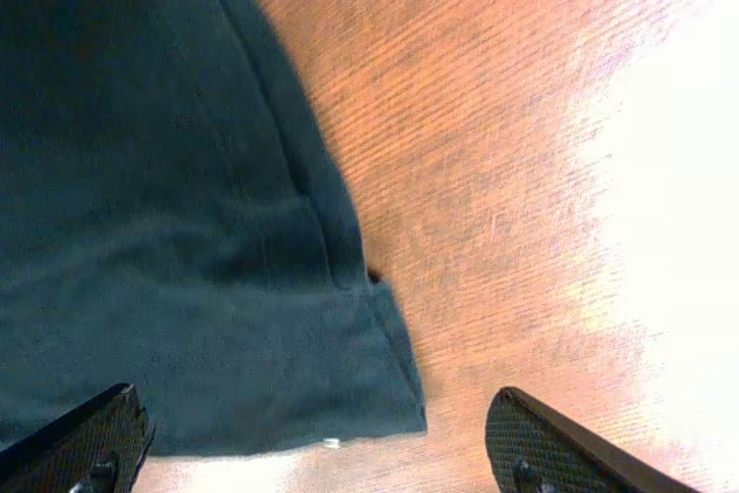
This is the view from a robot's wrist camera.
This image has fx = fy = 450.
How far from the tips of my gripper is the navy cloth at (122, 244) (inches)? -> Approx. 4.8 inches
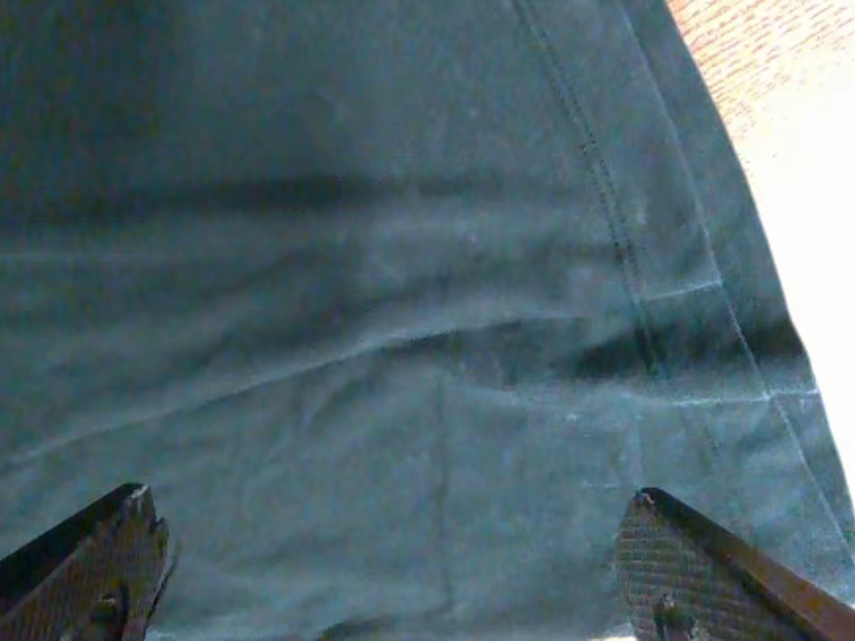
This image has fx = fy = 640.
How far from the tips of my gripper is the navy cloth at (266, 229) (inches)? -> Approx. 5.1 inches
